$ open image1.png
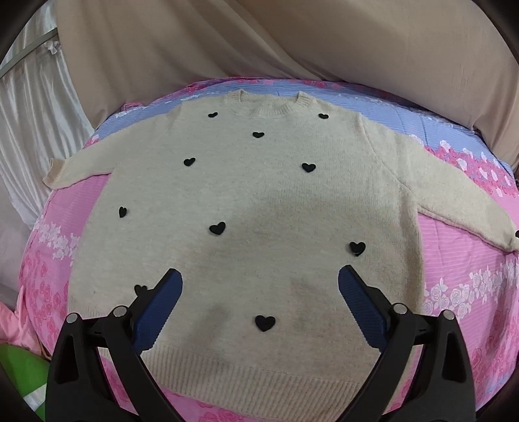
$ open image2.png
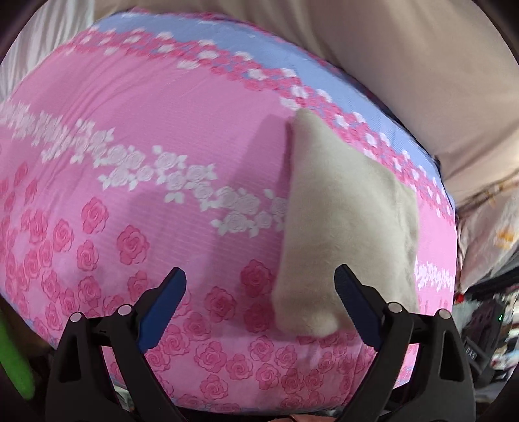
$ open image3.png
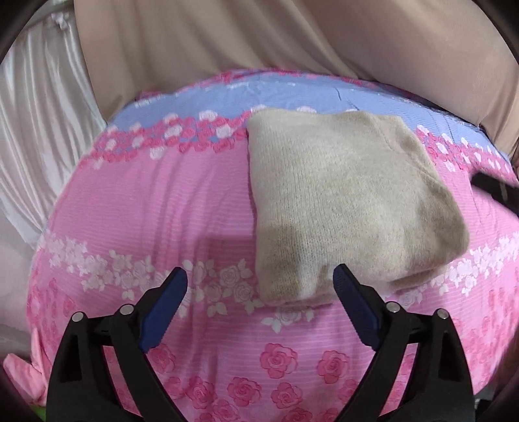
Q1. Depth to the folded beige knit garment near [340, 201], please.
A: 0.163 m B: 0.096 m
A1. A

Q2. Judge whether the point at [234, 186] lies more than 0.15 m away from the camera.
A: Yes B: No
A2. A

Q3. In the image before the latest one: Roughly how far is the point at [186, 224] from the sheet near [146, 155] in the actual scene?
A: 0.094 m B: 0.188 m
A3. A

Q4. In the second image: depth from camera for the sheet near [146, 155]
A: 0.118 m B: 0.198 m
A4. B

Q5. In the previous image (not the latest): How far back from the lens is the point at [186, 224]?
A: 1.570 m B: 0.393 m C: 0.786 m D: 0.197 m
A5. D

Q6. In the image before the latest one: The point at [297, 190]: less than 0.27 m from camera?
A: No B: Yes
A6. B

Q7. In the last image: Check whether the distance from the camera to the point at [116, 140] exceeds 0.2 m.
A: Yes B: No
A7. A

